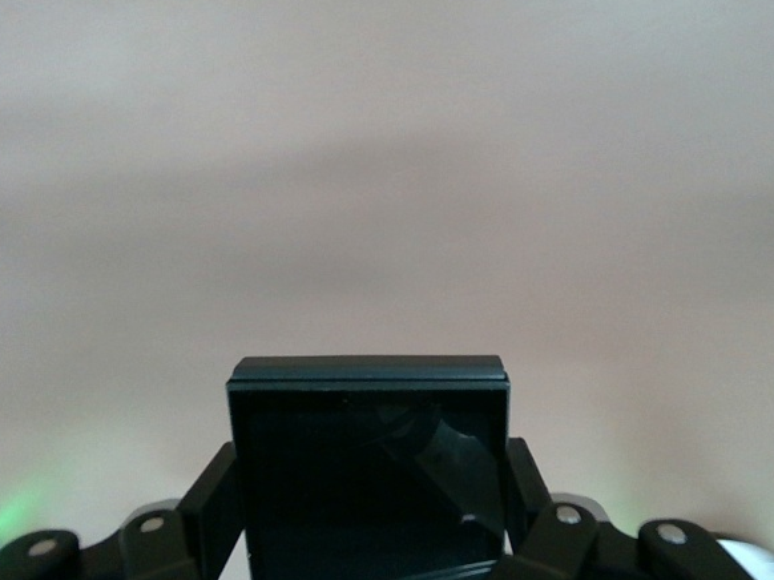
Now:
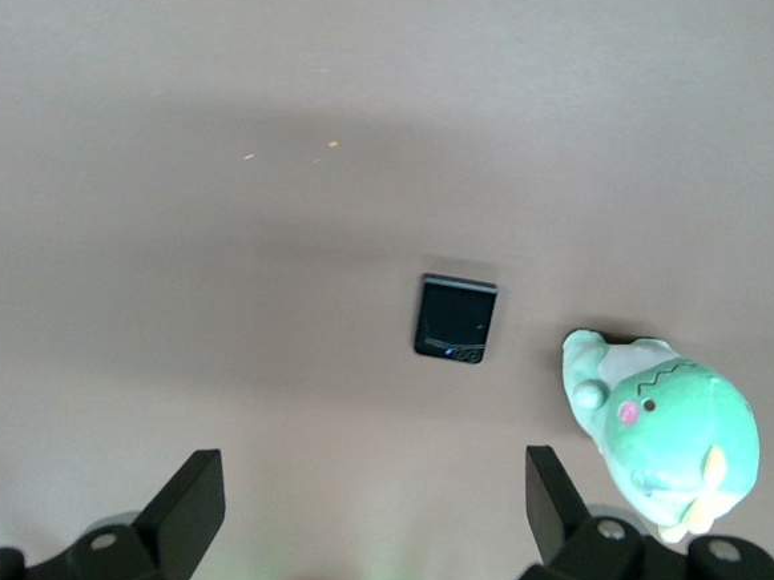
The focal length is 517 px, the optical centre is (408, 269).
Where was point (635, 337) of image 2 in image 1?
out of view
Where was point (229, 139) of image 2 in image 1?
out of view
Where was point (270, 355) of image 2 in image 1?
[644, 248]
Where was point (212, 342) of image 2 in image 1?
[567, 249]
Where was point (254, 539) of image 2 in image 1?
[628, 480]
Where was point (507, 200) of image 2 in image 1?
out of view
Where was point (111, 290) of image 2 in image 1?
[439, 215]
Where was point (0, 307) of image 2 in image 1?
[313, 270]
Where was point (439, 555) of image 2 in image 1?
out of view
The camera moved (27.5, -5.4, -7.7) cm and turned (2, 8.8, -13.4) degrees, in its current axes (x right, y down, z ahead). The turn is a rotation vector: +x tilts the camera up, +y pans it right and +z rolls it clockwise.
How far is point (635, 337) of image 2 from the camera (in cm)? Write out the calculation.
Same point in image 1: out of view, so can't triangulate
Depth by eye ≈ 50.5 cm
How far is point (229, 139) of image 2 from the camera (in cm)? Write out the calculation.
Same point in image 1: out of view, so can't triangulate
Depth by eye ≈ 47.2 cm
